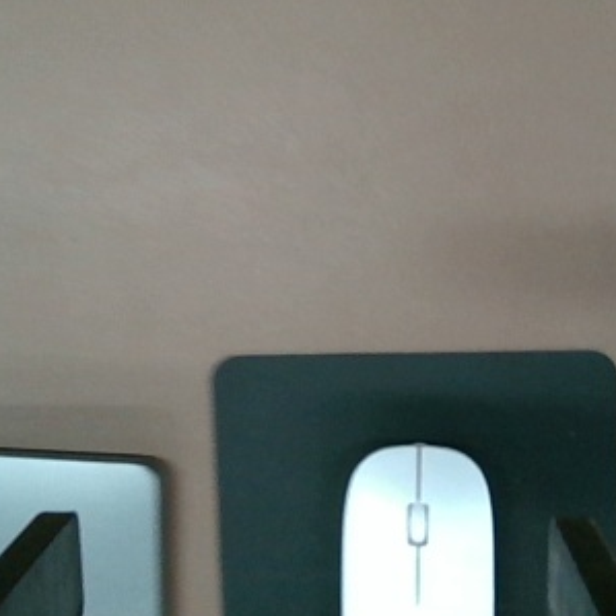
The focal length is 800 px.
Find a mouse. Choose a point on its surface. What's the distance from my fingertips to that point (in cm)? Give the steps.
Where the fingertips would meet: at (314, 558), depth ~ 16.4 cm
Mouse: at (415, 526), depth ~ 30.7 cm
Ahead = object depth - fingertip depth = 30.7 - 16.4 = 14.3 cm
Right of the fingertips ~ 3.0 cm
Down from the fingertips ~ 4.2 cm
Total distance = sqrt(ahead**2 + right**2 + down**2) = sqrt(14.3**2 + 3.0**2 + 4.2**2) = 15.2 cm
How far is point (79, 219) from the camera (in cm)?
33.3
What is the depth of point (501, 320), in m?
0.318
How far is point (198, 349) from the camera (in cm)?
33.1
